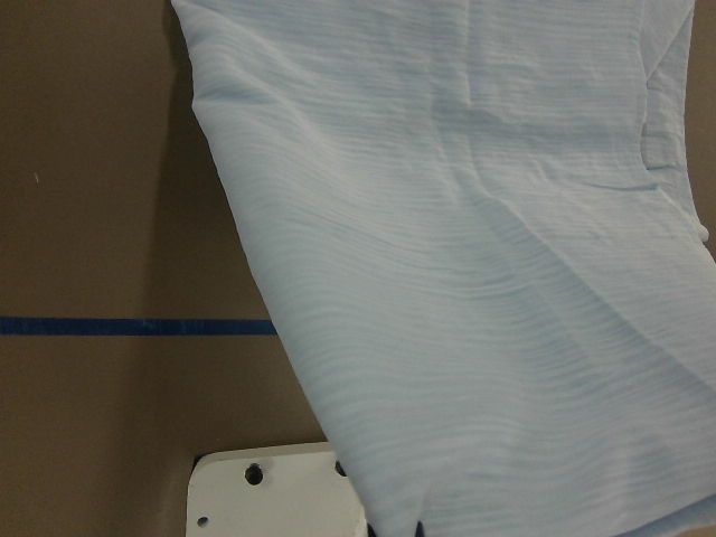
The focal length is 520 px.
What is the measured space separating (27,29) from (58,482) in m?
0.249

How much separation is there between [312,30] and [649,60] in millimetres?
261

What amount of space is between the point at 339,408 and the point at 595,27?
13.13 inches

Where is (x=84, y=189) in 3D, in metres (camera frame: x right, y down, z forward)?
(-0.150, -0.045, 0.285)

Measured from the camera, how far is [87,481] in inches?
11.99

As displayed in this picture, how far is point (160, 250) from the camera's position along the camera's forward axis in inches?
11.90

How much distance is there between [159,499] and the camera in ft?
1.047

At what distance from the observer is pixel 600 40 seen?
37.5cm

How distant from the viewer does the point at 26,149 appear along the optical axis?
27.3cm

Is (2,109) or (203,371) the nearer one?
(2,109)

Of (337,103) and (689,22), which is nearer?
(337,103)

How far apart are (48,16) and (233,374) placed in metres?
0.221

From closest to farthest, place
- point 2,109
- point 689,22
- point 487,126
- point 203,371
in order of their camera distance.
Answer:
1. point 2,109
2. point 203,371
3. point 487,126
4. point 689,22

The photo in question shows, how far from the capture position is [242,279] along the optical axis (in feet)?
1.051

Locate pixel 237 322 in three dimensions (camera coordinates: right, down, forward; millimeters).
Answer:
(-74, 32, 321)

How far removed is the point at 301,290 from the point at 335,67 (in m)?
0.155

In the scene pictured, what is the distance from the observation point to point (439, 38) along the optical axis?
1.097ft

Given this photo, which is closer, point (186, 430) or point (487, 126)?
point (186, 430)

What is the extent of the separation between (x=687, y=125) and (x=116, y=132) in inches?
16.45

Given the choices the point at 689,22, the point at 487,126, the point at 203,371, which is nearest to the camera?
the point at 203,371

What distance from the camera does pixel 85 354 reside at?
0.296 metres

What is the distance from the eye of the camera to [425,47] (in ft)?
1.089

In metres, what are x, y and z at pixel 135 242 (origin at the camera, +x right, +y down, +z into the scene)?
(-0.127, -0.017, 0.297)
